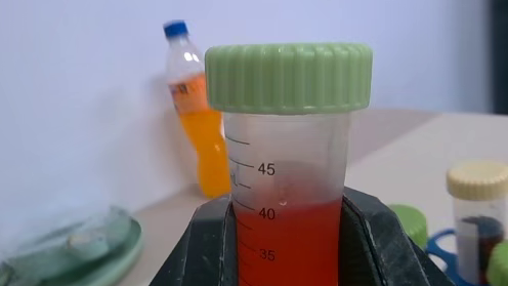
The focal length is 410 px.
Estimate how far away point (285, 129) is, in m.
0.074
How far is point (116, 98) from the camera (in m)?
0.543
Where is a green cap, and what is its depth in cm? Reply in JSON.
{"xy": [264, 79], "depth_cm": 7.0}
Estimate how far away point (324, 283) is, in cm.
8.7
